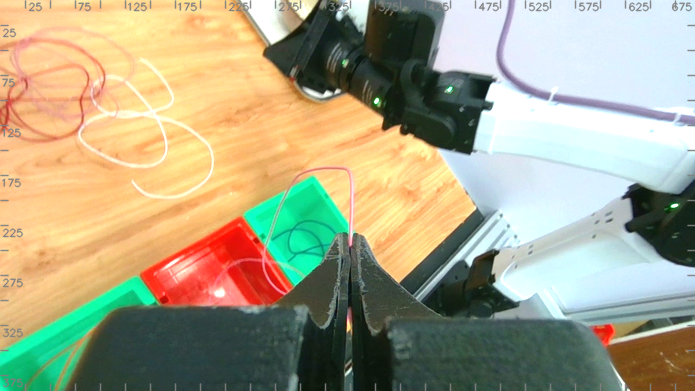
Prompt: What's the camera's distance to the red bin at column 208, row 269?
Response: 17.4 inches.

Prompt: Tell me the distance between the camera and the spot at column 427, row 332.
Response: 1.3 inches.

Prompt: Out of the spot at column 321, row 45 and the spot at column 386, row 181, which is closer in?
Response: The spot at column 321, row 45.

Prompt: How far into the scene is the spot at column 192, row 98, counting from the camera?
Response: 20.7 inches.

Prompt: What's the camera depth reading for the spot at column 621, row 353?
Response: 78.4 inches.

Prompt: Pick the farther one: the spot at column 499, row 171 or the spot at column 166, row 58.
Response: The spot at column 499, row 171.

